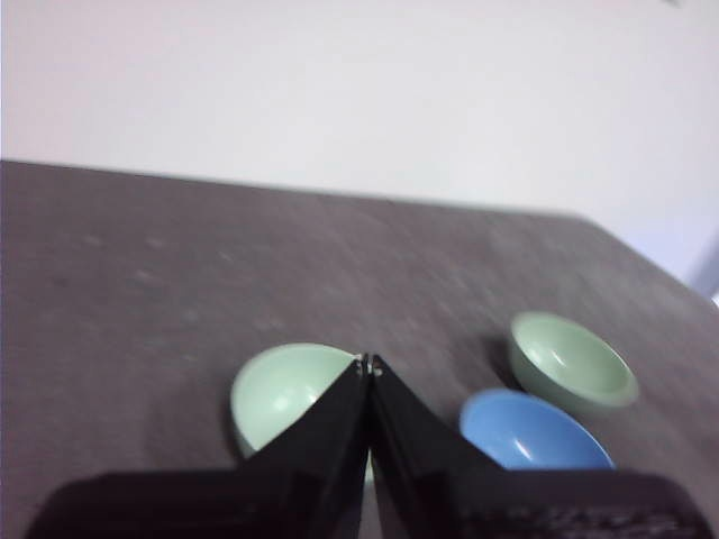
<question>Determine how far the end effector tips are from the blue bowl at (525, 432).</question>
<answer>399 mm</answer>
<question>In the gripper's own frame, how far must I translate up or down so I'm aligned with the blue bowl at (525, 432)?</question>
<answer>240 mm down</answer>
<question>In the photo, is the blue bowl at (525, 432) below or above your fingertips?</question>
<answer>below</answer>
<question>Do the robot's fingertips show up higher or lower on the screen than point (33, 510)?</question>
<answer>higher</answer>
